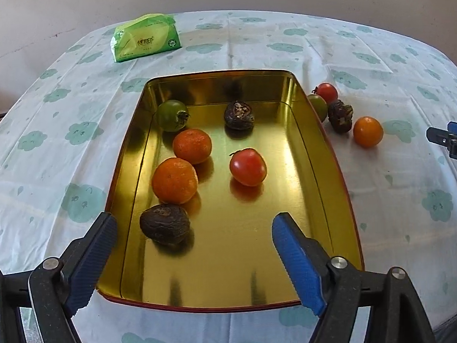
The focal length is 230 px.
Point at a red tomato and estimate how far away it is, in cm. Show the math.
Location: (248, 166)
Edge pixels: (240, 150), (255, 185)
Size in the image = sqrt((255 - 240)**2 + (185 - 150)**2) = 38 px
Physical size ~ 3.4 cm
Depth = focal length * physical size / size in the image = 230 * 3.4 / 38 = 20.6 cm
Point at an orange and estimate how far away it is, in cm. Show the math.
Location: (174, 180)
Edge pixels: (152, 178), (197, 183)
Size in the image = sqrt((197 - 152)**2 + (183 - 178)**2) = 45 px
Physical size ~ 3.9 cm
Depth = focal length * physical size / size in the image = 230 * 3.9 / 45 = 19.9 cm
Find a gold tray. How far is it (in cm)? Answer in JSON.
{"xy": [229, 267], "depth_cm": 16.6}
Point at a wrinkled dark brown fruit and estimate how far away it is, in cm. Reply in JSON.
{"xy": [165, 224], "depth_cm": 16.4}
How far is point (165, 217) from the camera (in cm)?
16.9
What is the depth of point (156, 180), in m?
0.194
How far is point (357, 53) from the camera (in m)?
0.372
